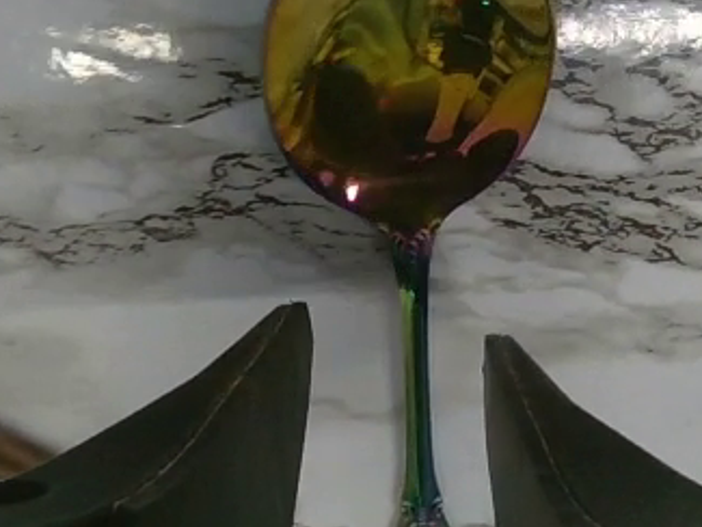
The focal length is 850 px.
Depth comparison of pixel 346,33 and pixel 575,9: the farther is pixel 575,9.
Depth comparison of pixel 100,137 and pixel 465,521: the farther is pixel 465,521.
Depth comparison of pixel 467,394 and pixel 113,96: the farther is pixel 467,394.
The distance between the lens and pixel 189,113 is 14 centimeters.
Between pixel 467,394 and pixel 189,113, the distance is 8 centimeters.
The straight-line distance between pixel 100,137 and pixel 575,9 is 8 centimeters.
